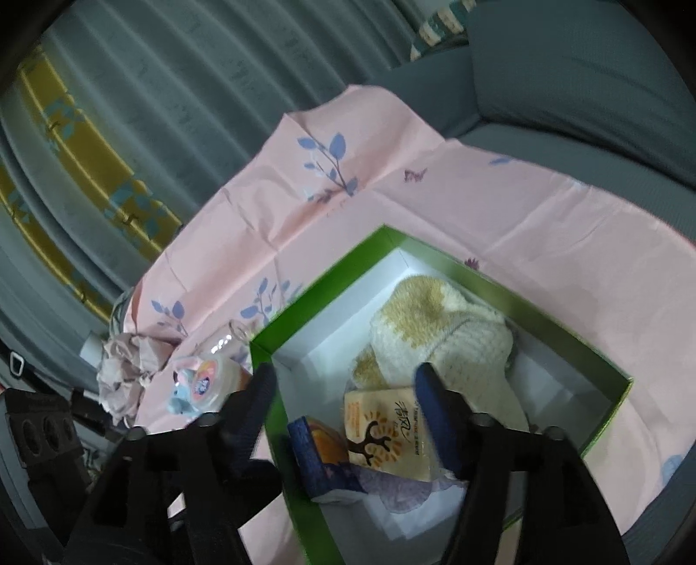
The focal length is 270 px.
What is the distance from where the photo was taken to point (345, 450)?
0.187 meters

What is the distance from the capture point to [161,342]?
23.97 inches

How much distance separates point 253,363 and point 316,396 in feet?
0.244

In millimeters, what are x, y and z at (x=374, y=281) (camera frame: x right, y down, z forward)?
(32, -18, 306)

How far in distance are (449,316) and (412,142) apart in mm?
515

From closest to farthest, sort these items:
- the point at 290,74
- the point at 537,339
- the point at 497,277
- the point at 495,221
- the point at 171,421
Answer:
the point at 537,339 → the point at 497,277 → the point at 495,221 → the point at 171,421 → the point at 290,74

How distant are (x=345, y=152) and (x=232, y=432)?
1.858 ft

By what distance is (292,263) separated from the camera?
0.498 meters

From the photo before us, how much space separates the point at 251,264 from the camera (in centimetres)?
61.7

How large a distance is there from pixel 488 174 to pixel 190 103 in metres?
1.010

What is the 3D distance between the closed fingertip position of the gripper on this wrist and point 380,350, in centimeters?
5.3

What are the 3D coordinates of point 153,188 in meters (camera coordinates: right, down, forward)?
(-0.779, -0.442, 0.816)

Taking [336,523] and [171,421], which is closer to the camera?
[336,523]

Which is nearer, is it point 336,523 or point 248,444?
point 248,444

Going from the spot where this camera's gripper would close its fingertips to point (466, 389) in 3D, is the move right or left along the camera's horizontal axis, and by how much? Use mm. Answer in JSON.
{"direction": "right", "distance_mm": 64}

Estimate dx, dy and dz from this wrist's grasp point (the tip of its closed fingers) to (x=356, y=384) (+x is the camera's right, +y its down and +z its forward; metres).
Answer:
(0.006, 0.028, 0.065)

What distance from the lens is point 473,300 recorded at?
0.209 m

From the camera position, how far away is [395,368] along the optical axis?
0.543 ft

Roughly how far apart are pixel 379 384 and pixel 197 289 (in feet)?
1.962

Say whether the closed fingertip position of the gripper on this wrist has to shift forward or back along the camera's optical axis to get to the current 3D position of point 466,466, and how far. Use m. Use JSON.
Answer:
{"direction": "back", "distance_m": 0.069}

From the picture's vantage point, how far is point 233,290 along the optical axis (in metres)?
0.627

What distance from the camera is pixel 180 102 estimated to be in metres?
0.656

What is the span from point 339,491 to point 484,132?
0.686m

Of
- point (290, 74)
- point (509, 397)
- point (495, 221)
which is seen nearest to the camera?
point (509, 397)

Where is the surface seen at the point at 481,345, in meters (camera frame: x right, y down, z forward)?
(0.081, 0.029, 0.145)

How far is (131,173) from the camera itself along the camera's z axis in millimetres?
743

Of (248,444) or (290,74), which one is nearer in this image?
(248,444)
